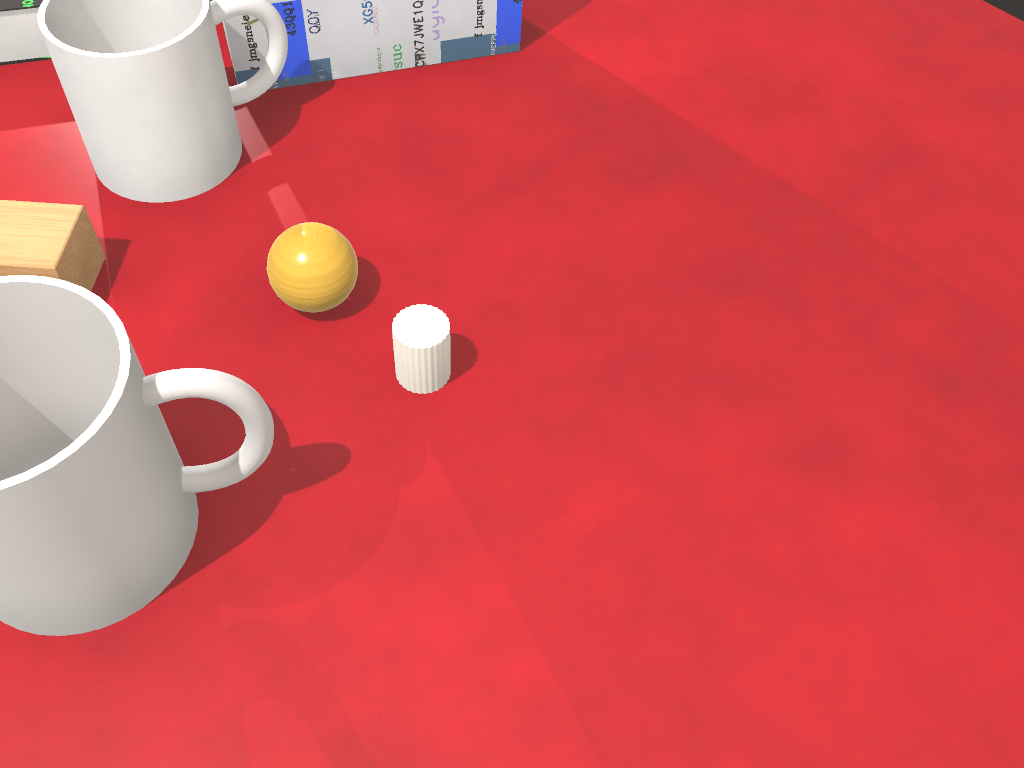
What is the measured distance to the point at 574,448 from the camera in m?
0.405

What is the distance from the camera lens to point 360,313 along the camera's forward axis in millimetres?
444

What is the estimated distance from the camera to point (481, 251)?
47.0 cm

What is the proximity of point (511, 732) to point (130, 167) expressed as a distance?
1.035 ft

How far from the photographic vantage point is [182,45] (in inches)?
16.78

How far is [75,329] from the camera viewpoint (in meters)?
0.335

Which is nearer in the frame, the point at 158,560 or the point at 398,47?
the point at 158,560

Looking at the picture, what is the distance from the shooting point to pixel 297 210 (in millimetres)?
482

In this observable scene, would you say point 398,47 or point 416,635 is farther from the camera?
point 398,47

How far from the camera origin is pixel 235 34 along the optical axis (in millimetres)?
505

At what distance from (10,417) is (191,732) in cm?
13.6

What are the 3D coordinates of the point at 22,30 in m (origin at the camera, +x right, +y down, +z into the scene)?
(-0.267, -0.193, 0.529)

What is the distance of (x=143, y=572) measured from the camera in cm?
34.2

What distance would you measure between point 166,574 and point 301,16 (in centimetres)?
30.4

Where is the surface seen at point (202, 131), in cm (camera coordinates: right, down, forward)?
(-14.8, -12.0, 46.3)

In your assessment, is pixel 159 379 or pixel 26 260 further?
pixel 26 260

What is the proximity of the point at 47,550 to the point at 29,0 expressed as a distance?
35.8 cm
